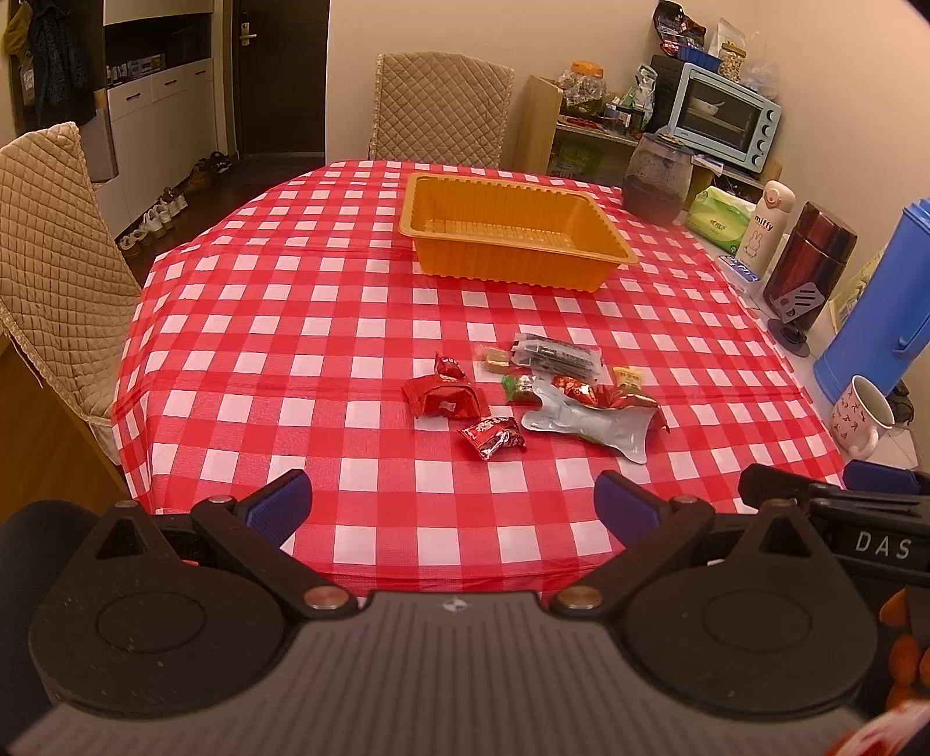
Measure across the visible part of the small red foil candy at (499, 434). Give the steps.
Physical size ≈ 3.8 cm
Edges: (472, 444), (518, 428)
Size in the image = √((518 − 472)² + (444 − 428)²) = 49 px
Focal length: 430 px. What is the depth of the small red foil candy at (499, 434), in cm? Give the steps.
Depth = focal length × physical size ÷ size in the image = 430 × 3.8 ÷ 49 = 33.3 cm
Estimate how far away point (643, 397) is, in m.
0.346
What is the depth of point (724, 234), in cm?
70.2
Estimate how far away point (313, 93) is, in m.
2.522
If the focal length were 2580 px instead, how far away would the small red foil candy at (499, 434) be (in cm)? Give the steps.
Depth = focal length × physical size ÷ size in the image = 2580 × 3.8 ÷ 49 = 200.1 cm
